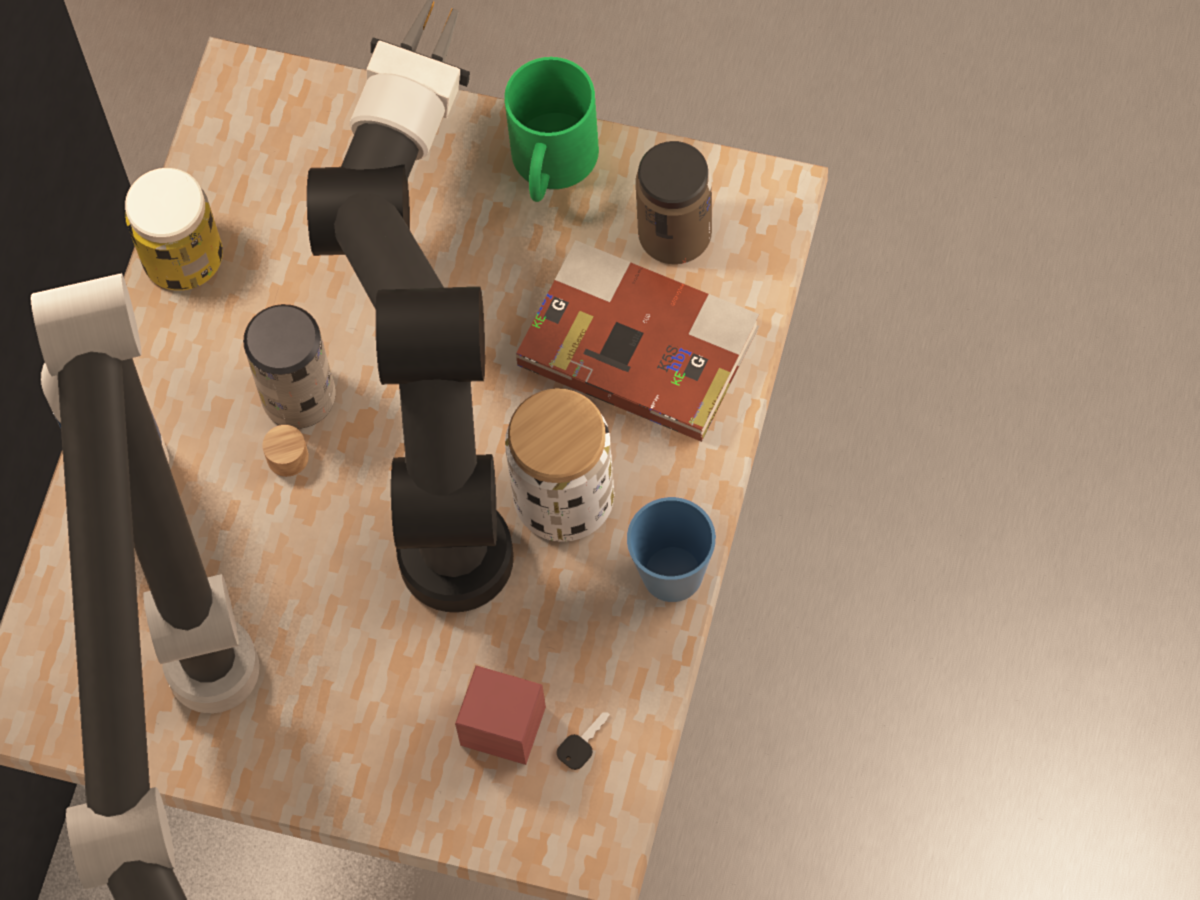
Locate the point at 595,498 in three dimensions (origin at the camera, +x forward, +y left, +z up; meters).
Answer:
(2.673, 0.004, -0.041)

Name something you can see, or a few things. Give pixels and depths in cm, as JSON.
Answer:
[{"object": "key", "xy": [580, 745], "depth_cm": 265.9}, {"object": "mug", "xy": [551, 124], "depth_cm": 289.6}]

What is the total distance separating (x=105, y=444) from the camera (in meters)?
2.24

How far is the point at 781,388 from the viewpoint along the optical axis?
3796 millimetres

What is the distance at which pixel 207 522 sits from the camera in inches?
108.47

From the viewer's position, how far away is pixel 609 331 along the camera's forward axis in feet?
9.15

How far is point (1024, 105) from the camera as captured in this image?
3.94m

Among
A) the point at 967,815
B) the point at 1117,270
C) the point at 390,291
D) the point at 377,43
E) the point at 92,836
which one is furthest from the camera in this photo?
the point at 1117,270

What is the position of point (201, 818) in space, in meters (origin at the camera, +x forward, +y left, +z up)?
(3.608, 0.453, -0.419)

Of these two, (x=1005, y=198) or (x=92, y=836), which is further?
(x=1005, y=198)

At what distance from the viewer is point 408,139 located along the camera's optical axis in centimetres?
273.0

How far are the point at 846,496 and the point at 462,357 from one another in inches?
51.62

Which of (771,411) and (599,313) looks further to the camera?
(771,411)

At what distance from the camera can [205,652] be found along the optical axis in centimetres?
258.0

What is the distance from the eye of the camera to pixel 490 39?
400.3cm

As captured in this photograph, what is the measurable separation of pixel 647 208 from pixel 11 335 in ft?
2.24

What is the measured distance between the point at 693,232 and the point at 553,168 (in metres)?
0.15

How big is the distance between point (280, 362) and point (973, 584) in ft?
4.11
